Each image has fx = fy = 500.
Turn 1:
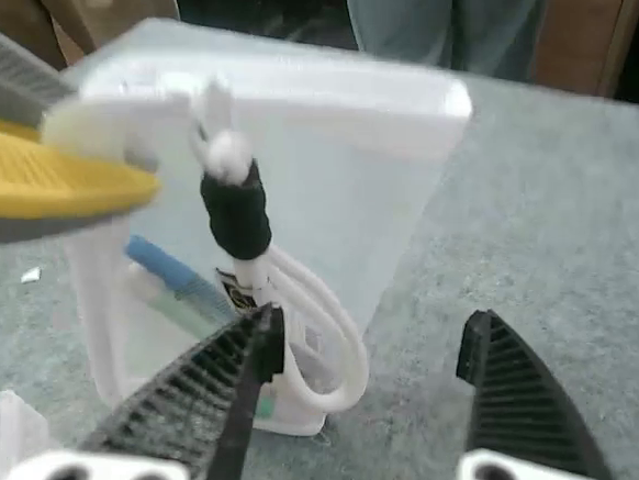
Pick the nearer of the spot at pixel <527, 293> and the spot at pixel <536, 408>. It looks like the spot at pixel <536, 408> is nearer.
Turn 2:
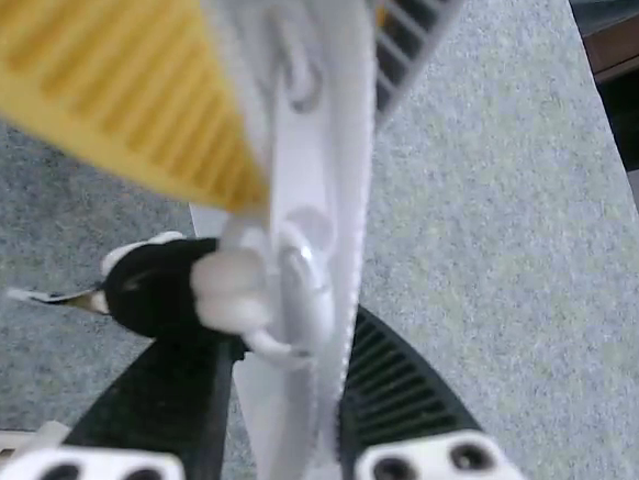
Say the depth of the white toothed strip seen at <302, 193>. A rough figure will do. Roughly 0.08 m from the viewpoint.
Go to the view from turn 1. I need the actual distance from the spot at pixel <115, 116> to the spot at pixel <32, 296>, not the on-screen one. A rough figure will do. Looks like 0.31 m.
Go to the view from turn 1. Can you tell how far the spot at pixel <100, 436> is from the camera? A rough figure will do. It's 0.08 m away.
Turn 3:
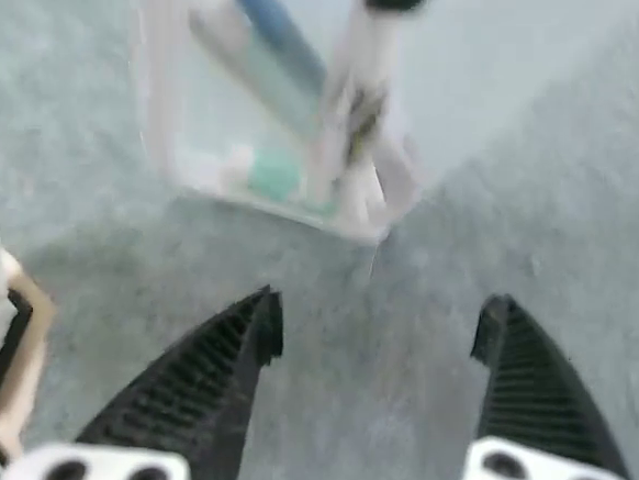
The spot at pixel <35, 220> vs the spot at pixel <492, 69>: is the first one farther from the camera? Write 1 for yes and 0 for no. 0
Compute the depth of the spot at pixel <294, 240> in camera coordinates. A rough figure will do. About 0.27 m from the camera.
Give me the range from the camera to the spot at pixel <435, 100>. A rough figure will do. The spot at pixel <435, 100> sits about 0.29 m away.
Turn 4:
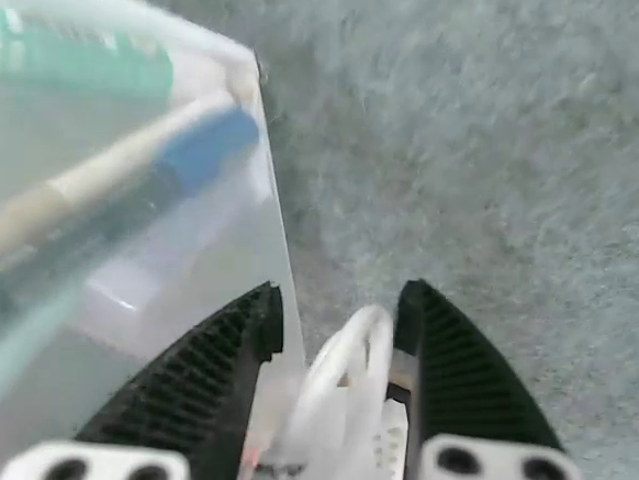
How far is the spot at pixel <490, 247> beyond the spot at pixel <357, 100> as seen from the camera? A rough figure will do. 0.03 m.
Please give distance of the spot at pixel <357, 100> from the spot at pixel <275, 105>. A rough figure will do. About 0.03 m, straight-line.
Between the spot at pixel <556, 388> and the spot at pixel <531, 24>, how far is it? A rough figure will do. approx 0.18 m
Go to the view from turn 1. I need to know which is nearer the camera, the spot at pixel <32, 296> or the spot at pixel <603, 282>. Looks like the spot at pixel <603, 282>.
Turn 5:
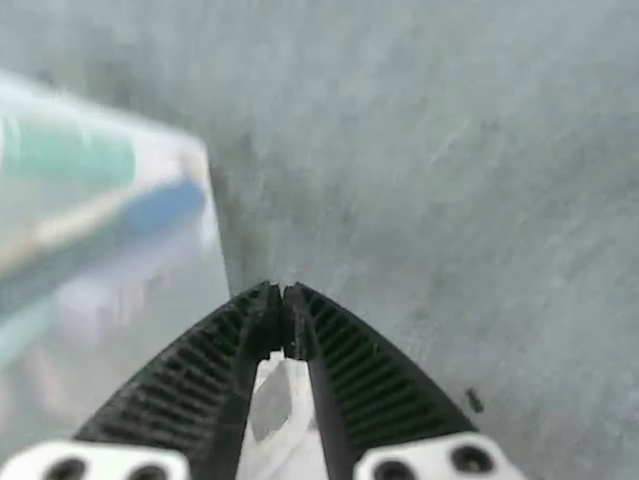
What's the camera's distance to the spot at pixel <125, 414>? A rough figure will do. About 0.09 m.
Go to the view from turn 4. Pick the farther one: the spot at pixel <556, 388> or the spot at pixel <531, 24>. I'd go with the spot at pixel <556, 388>.
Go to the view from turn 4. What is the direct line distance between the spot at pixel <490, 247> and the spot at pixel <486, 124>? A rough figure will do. Somewhere around 0.06 m.
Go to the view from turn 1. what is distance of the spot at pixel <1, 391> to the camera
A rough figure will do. About 0.34 m from the camera.
